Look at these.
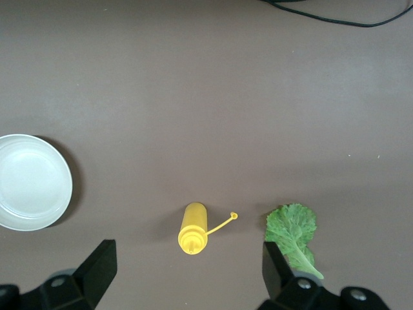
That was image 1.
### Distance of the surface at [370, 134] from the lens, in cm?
~52.6 cm

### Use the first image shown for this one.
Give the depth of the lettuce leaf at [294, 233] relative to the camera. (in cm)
~52.4 cm

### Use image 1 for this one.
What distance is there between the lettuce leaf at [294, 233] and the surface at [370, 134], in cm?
~26.5 cm

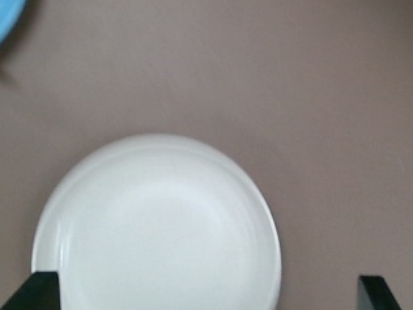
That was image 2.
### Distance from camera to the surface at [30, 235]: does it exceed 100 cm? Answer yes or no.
no

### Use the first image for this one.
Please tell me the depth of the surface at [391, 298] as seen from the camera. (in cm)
~56.9 cm

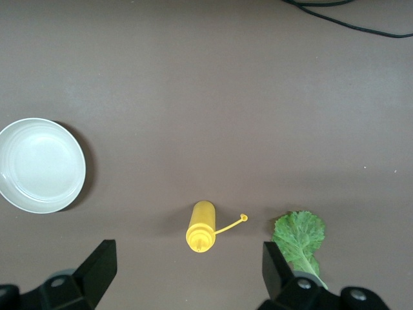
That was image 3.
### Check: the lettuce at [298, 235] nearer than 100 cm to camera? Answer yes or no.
yes

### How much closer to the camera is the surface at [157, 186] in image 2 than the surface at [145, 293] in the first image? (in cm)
11.3 cm

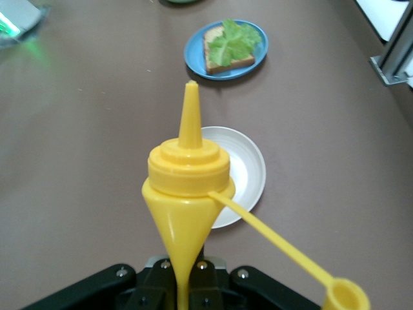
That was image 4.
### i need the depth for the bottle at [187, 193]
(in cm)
~10.9 cm

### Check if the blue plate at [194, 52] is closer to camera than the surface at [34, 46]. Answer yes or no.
yes

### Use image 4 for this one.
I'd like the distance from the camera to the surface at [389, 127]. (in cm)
~45.4 cm

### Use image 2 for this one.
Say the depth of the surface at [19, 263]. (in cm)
~45.1 cm

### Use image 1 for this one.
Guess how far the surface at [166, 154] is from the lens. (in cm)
~52.2 cm

